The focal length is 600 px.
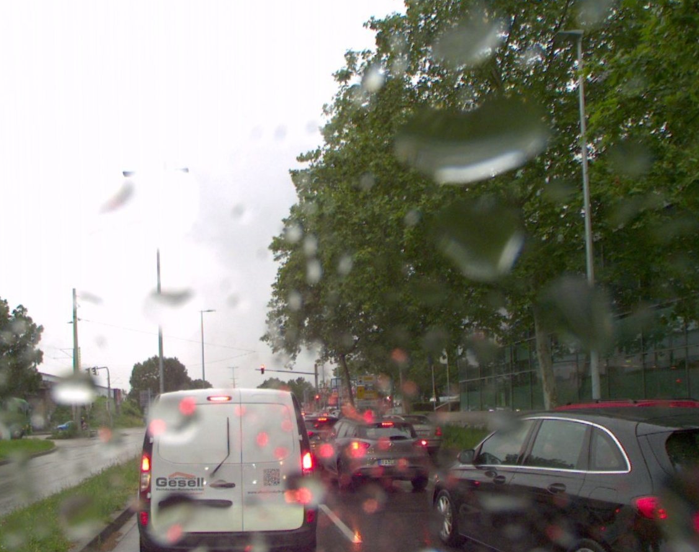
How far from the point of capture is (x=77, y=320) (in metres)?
49.8

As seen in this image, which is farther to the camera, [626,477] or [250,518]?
[250,518]

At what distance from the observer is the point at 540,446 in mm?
5305

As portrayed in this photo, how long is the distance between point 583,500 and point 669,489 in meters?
0.52

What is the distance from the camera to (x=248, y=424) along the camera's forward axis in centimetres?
540

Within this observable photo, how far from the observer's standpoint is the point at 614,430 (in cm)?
456

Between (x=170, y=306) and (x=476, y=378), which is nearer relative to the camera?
(x=170, y=306)

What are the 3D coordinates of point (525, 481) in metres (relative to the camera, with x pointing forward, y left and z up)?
(5.26, -1.47, -1.73)

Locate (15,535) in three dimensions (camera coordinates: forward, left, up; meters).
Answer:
(5.55, 3.57, -2.68)

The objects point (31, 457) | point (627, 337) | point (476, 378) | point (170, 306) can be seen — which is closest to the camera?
point (170, 306)

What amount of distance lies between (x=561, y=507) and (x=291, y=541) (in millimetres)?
2242

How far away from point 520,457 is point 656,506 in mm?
1736

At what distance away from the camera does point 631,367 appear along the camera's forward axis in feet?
155

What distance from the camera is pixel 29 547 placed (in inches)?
201

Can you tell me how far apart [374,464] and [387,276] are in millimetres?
9094

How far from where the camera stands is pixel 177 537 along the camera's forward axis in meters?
4.95

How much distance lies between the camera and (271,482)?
5.28 m

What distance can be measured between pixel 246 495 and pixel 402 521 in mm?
6671

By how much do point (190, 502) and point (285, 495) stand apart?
0.89 metres

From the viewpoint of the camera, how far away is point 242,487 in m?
5.20

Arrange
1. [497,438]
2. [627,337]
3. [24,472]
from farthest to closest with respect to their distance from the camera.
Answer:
[627,337]
[24,472]
[497,438]

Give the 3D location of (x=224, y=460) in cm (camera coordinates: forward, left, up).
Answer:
(523, 114, -164)

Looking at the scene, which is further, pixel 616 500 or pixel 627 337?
pixel 627 337
